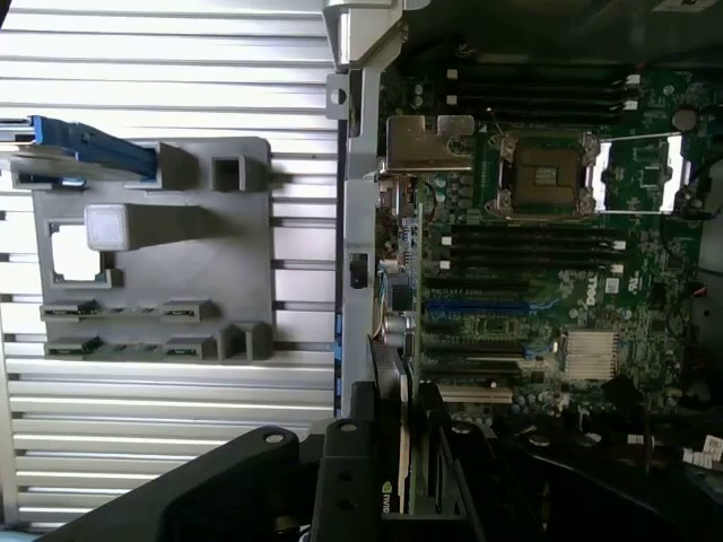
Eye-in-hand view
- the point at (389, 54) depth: 0.244 meters
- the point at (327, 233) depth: 0.414 meters
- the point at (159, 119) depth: 0.404 meters
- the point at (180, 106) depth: 0.402 meters
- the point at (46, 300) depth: 0.418 meters
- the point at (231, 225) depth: 0.408 meters
